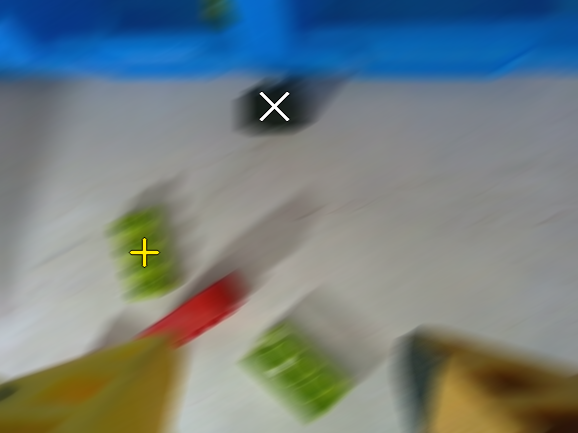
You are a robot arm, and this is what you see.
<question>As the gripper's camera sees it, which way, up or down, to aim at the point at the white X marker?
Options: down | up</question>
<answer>up</answer>
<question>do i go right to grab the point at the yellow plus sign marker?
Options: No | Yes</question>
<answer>No</answer>
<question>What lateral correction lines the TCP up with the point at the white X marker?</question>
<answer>0.3 in to the left</answer>
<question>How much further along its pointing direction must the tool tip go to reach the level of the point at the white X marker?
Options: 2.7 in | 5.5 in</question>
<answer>5.5 in</answer>
